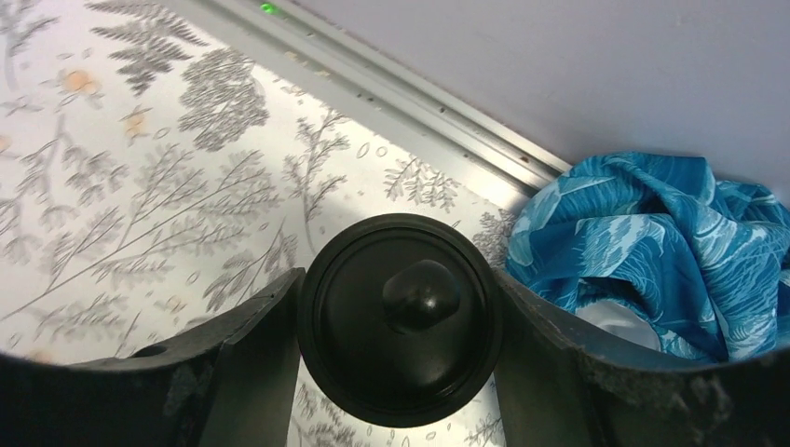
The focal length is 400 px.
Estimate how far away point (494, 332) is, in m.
0.12
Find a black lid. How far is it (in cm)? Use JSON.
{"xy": [401, 314], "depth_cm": 9.6}
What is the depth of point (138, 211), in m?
0.23
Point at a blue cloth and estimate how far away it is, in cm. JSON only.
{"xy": [654, 237], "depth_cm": 19.1}
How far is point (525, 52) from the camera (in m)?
0.24
